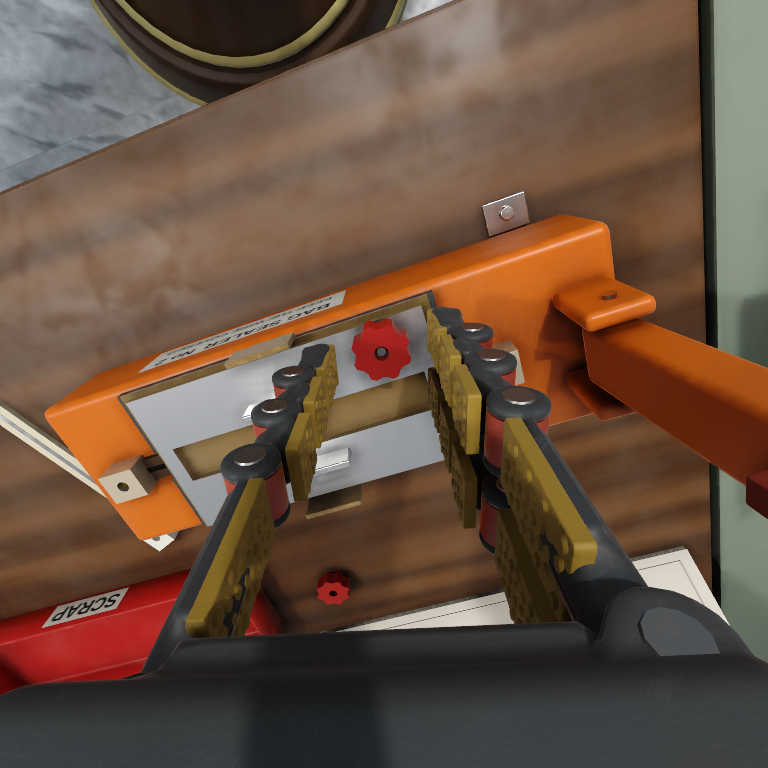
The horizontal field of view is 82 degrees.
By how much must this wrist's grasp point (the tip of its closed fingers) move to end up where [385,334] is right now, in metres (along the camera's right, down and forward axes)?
(0.001, -0.021, 0.022)

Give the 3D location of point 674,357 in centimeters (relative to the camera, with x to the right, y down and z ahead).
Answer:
(9.8, -0.9, 14.7)

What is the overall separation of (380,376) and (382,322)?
24 millimetres

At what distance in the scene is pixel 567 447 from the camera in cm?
31.3

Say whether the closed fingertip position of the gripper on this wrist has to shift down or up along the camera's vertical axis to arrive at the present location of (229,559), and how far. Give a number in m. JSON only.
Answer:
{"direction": "down", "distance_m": 0.034}

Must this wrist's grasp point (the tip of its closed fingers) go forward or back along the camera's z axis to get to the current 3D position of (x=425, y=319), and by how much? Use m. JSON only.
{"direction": "forward", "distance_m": 0.039}

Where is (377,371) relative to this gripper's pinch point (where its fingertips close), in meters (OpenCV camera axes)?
(-0.002, -0.005, 0.029)

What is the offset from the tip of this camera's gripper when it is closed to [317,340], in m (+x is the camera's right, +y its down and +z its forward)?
(-0.031, -0.020, 0.038)

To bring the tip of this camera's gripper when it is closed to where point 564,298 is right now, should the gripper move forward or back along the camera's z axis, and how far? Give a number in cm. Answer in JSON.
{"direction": "forward", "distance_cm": 2.8}

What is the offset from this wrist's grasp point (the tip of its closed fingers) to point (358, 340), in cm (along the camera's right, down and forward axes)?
(-1.1, -1.8, 2.3)

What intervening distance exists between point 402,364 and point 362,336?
22mm

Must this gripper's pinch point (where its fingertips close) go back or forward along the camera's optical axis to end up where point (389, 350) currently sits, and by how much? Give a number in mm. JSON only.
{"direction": "forward", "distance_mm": 25}

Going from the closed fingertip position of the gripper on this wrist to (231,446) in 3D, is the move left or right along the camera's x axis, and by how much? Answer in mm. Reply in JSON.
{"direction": "left", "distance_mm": 82}

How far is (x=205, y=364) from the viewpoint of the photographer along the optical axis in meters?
0.223

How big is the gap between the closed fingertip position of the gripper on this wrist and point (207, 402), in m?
0.103

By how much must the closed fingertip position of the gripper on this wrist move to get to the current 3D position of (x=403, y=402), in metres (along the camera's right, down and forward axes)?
(0.011, 0.011, 0.057)

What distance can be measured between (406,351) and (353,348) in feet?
0.077

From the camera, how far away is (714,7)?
208mm

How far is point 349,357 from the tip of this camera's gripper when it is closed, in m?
0.047

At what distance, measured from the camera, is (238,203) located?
242 mm
